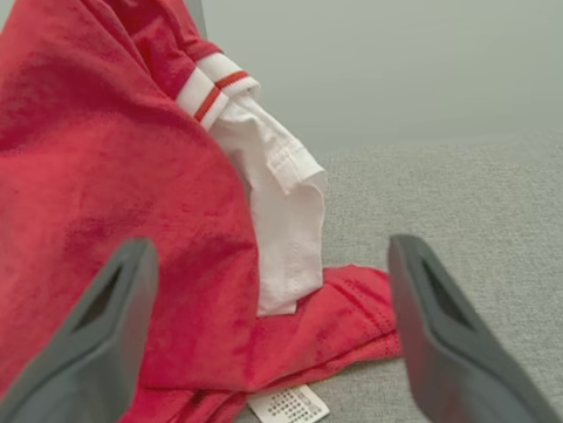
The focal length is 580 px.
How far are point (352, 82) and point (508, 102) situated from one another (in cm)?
19.9

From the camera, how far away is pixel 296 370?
0.24 metres

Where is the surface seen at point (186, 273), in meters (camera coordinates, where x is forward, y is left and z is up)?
(0.227, 0.038, -0.025)

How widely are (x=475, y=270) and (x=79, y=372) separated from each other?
0.877 feet

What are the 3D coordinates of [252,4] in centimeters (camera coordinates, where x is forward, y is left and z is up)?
(71.0, 3.6, 25.5)

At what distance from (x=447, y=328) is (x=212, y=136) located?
16.9 cm

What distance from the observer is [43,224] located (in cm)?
18.8

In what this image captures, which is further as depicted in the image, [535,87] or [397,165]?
[535,87]

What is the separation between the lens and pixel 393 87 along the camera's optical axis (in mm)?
751

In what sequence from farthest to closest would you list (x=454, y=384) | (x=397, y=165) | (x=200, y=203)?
(x=397, y=165)
(x=200, y=203)
(x=454, y=384)

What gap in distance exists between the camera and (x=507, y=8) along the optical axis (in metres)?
0.70

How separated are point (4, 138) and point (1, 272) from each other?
46mm

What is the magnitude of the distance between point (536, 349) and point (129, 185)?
18.8 cm

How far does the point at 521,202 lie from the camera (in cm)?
36.6

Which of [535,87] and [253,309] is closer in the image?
[253,309]

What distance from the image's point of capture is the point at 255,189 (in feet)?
0.82

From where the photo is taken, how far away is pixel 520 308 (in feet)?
0.93

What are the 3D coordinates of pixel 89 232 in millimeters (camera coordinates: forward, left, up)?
(196, 66, -7)

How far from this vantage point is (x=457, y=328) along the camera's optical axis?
86 millimetres

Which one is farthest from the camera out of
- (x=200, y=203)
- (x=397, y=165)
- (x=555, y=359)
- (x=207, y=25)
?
(x=207, y=25)

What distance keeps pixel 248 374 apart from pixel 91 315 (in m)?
0.16

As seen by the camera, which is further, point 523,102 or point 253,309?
point 523,102

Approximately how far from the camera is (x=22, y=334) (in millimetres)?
186
